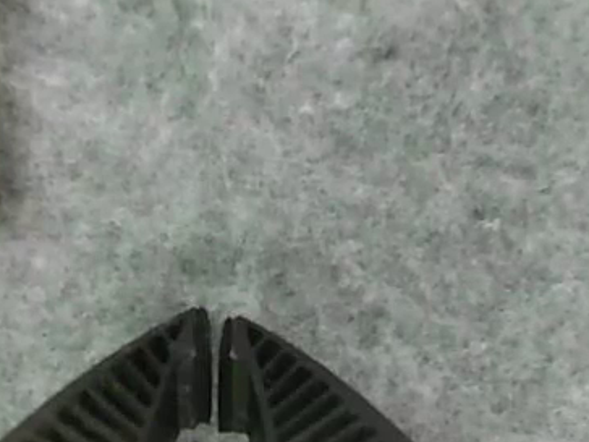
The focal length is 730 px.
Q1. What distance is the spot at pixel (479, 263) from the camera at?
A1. 13.3 centimetres

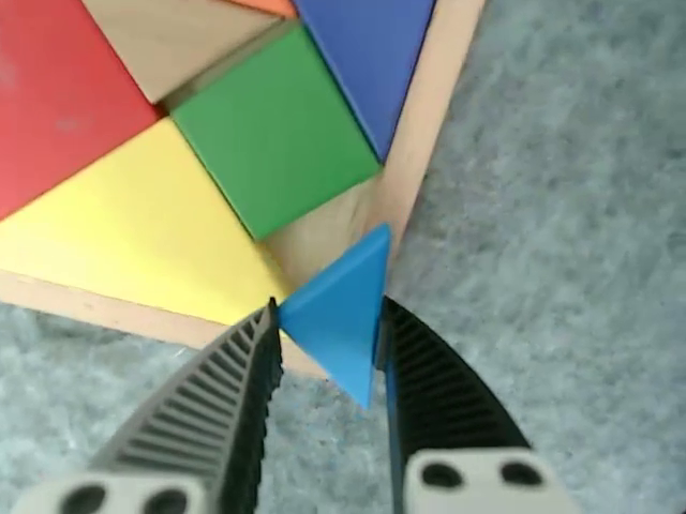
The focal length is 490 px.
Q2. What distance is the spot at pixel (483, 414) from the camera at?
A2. 8.7 centimetres

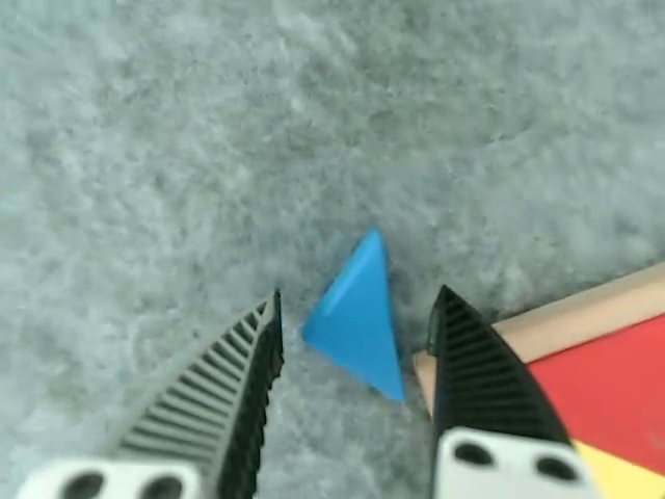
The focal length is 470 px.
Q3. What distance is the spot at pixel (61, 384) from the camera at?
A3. 12.3 centimetres

